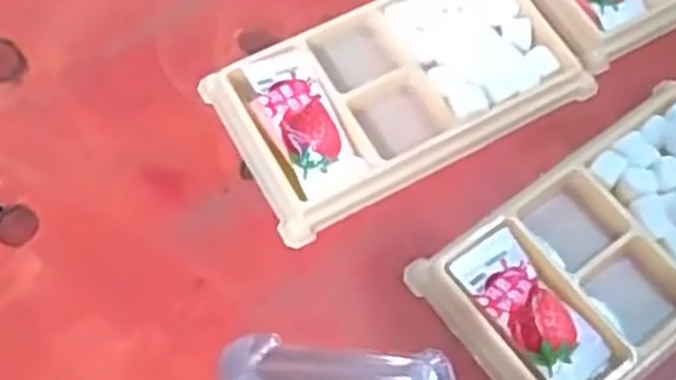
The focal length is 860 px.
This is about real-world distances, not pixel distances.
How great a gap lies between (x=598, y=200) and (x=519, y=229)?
0.109 feet

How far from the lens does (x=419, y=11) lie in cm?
34.6

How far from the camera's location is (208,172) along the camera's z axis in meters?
0.33

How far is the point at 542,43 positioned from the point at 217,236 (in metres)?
0.15

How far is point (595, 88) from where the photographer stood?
1.107ft

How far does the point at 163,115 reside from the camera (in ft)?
1.10

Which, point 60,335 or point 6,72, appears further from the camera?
point 6,72

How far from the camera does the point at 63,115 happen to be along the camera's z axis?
1.105 ft

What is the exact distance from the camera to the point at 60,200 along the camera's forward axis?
1.058 feet

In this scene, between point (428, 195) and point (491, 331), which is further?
point (428, 195)

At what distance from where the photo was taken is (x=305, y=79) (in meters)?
0.33

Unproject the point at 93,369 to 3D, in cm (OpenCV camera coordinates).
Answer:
(-8.2, 6.0, 29.4)

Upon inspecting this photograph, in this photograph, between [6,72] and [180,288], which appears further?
[6,72]

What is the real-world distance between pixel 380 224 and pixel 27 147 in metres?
0.14

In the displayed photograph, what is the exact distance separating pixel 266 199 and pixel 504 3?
0.13 metres

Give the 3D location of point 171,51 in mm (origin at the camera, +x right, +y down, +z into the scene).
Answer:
(-67, -56, 350)

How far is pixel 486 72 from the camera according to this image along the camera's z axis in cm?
33.2

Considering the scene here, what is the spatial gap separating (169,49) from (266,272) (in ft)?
0.34

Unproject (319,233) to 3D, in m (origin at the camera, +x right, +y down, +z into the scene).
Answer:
(-0.007, 0.016, 0.315)

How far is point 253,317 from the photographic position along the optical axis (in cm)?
29.9

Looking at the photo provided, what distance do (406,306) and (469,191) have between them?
2.01 inches
